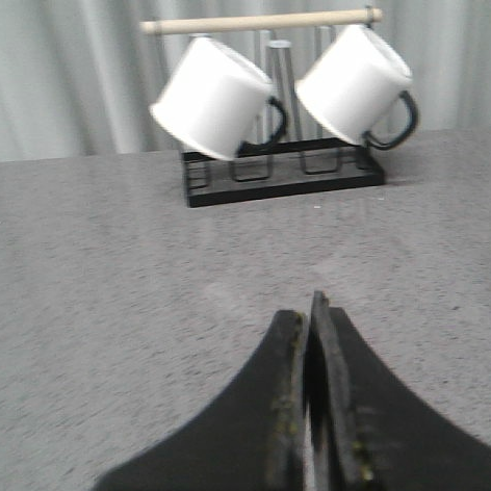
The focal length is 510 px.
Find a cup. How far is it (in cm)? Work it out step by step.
Position in the image: (212, 99)
Opposite edges: (173, 74), (277, 140)
Size in pixels = √((277 − 173)² + (140 − 74)²) = 123 px
Actual size ≈ 12.3 cm
Distance = focal length × actual size / size in pixels = 510 × 12.3 / 123 = 51.0 cm
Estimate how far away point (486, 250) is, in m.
0.46
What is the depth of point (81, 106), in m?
0.69
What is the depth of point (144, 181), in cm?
61.6
